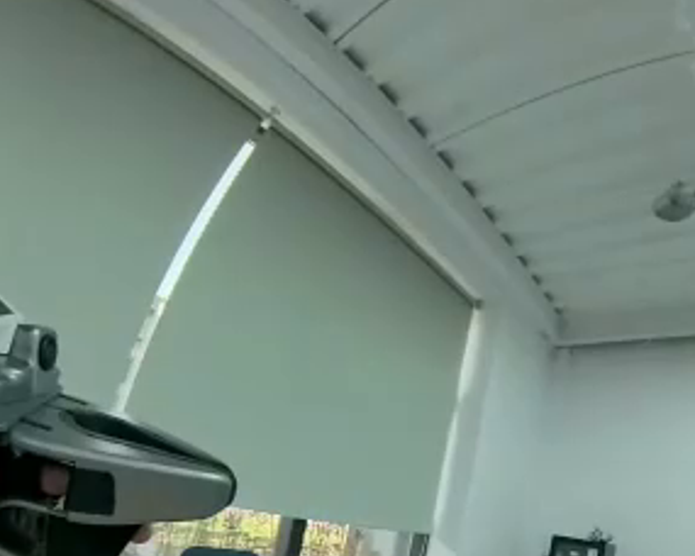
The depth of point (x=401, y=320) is 2.44 m.
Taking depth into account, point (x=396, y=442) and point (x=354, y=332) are 0.74 m apart.
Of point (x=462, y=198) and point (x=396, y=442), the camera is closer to point (x=396, y=442).
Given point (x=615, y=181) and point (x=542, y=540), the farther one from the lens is point (x=542, y=540).
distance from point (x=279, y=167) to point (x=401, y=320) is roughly 1.16 m
